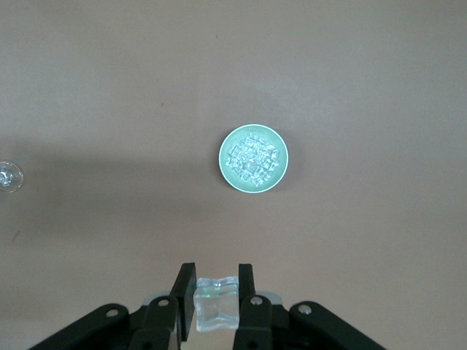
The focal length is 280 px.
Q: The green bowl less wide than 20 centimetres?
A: Yes
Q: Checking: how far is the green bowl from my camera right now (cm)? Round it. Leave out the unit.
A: 57
